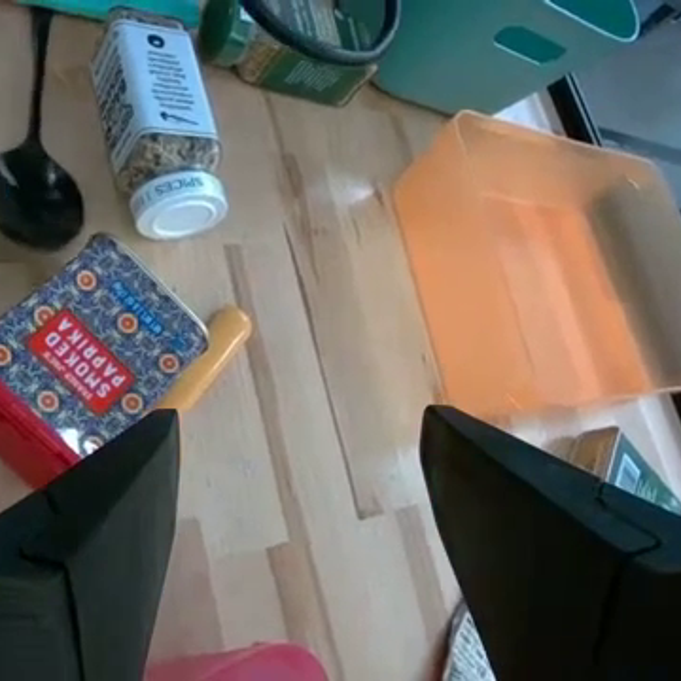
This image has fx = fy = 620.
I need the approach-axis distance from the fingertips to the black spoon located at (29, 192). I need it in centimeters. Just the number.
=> 16.9
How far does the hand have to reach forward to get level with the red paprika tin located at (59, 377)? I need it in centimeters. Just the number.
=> 10.5
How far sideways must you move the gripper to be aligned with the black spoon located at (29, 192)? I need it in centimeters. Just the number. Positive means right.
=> -10.7
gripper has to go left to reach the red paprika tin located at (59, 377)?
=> yes
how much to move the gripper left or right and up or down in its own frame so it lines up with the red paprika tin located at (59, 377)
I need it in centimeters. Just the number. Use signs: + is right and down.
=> [-8.1, 3.5]
